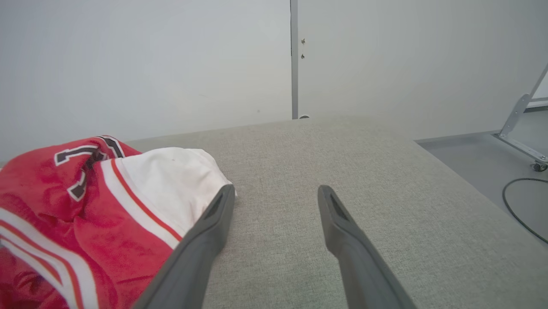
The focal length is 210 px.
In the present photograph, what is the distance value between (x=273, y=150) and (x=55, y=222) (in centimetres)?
25.1

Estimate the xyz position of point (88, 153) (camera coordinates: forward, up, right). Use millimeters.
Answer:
(175, 0, -156)

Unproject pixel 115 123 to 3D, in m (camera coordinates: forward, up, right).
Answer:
(0.566, 0.082, -0.426)

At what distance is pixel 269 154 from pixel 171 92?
0.377 m

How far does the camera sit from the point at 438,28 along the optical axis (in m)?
0.616

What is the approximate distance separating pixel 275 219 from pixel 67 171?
7.38 inches

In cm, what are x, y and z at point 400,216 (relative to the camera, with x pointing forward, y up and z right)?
(22.5, -6.6, 13.7)

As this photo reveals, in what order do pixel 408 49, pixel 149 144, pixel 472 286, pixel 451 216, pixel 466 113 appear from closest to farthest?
pixel 472 286
pixel 451 216
pixel 149 144
pixel 408 49
pixel 466 113

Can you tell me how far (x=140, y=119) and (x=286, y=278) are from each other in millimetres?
576

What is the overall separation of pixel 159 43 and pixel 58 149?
0.401 metres

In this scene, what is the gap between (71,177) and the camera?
0.549ft

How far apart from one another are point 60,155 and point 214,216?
0.177 meters

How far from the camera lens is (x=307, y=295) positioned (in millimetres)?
168

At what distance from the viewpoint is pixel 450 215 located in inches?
8.85

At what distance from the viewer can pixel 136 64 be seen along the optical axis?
0.495m

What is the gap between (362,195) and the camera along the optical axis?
0.250 metres

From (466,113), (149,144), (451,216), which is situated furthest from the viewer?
(466,113)

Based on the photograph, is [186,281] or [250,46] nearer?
[186,281]

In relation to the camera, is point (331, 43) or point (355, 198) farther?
point (331, 43)

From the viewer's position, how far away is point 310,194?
0.828ft

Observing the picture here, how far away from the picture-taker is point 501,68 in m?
0.727

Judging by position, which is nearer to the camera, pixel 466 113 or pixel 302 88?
pixel 302 88

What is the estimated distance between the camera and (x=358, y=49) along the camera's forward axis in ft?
2.016
